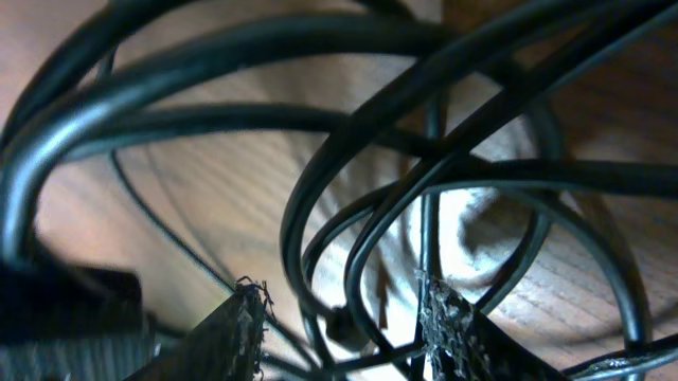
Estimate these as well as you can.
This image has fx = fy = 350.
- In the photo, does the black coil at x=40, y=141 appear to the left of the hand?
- yes
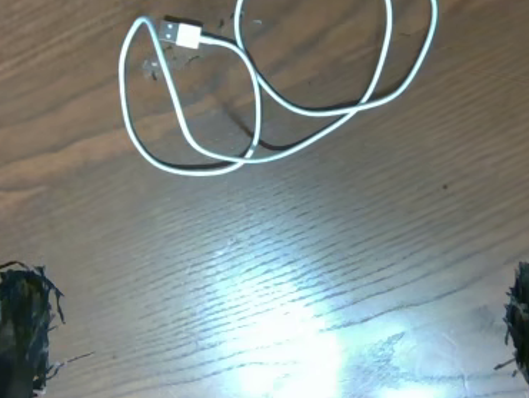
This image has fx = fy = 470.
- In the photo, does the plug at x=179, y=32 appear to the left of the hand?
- yes
